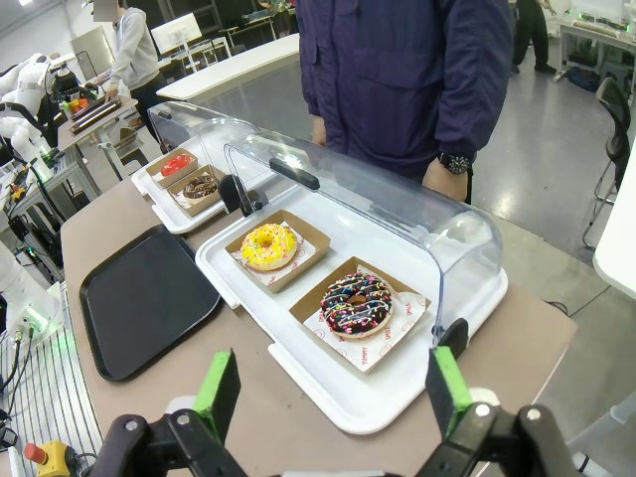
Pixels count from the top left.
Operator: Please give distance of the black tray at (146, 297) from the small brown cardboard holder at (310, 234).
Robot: They're about 12.9 in apart.
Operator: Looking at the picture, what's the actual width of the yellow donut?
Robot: Roughly 3.5 in.
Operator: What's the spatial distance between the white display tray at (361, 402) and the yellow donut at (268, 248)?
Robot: Looks like 11.0 in.
